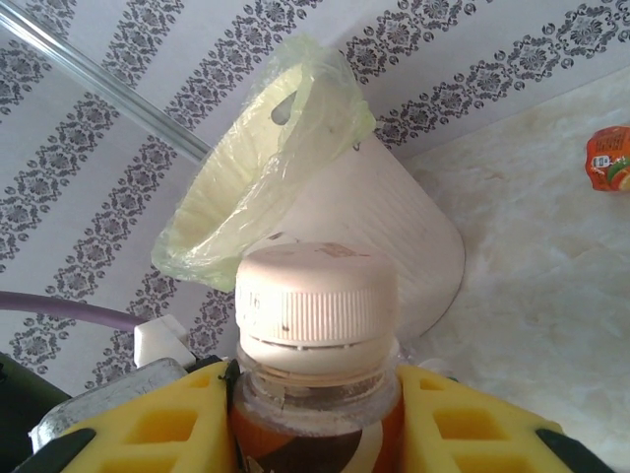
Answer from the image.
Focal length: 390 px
depth of the white cap at (315, 297)
Give it in centimetres.
~6.5 cm
Does the camera see the point at (28, 155) from a shorter distance than the point at (324, 235)?
no
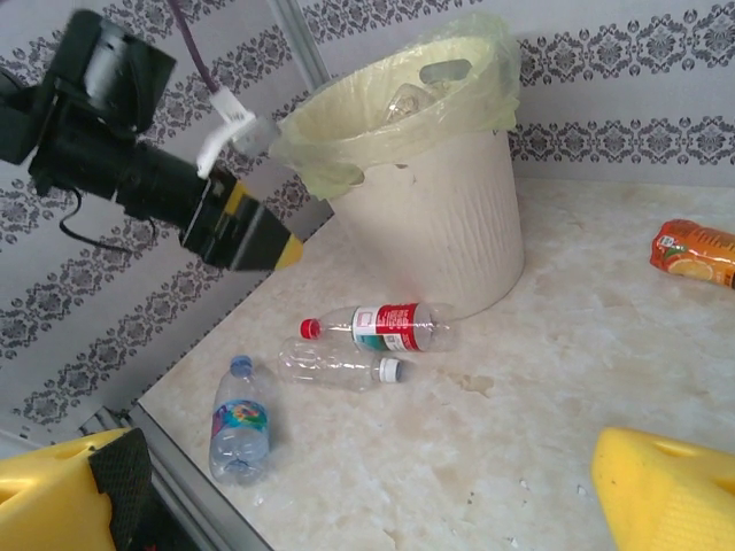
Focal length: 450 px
depth of the bin at (436, 219)
Give it in centimetres.
~51.2 cm
Does the camera see the point at (551, 383) from a shorter distance than the point at (589, 172)?
yes
